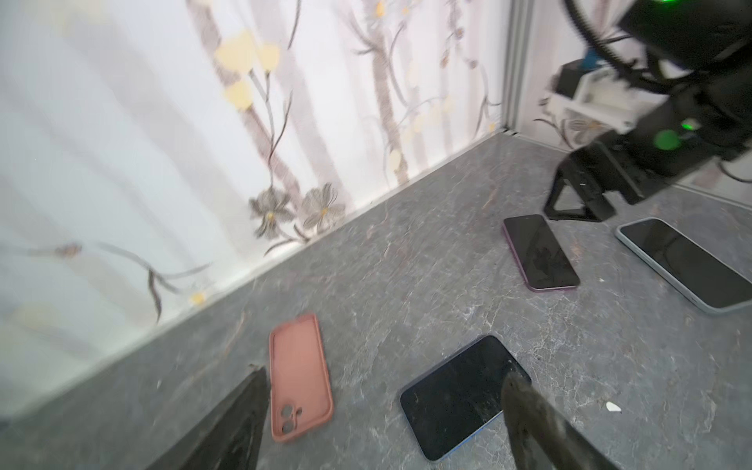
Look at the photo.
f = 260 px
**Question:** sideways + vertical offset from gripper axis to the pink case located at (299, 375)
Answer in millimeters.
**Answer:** left: 114 and down: 236

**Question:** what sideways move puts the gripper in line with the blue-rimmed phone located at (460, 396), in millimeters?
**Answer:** right: 90

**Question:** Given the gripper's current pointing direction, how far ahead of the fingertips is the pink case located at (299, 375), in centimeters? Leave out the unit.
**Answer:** 17.8

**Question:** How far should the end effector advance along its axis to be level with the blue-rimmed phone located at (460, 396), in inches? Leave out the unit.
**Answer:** 5.1

